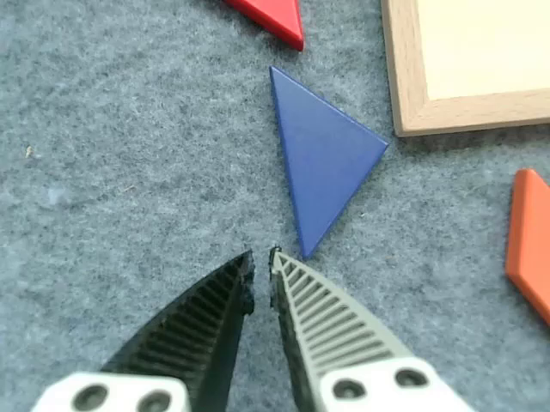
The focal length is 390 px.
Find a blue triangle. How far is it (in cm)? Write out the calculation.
Position in the image: (331, 150)
Endpoints: (285, 162), (387, 144)
Apparent span = sqrt((387 - 285)**2 + (162 - 144)**2) = 104 px
Actual span ~ 3.3 cm
Depth = focal length * actual span / apparent span = 390 * 3.3 / 104 = 12.4 cm
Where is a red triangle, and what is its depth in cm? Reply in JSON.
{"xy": [278, 16], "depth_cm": 12.9}
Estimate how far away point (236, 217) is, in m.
0.135
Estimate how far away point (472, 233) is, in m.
0.131
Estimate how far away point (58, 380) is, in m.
0.134
